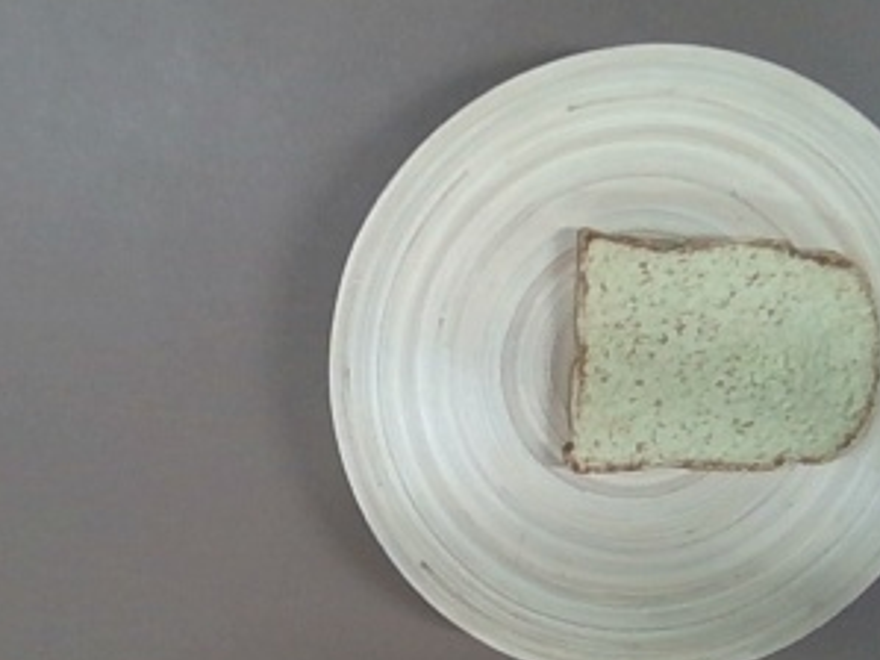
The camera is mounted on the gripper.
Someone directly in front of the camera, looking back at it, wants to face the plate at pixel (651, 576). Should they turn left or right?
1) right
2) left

2

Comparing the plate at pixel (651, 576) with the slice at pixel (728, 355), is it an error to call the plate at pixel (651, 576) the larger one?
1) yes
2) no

2

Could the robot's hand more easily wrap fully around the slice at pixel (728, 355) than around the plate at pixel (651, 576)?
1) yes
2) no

1

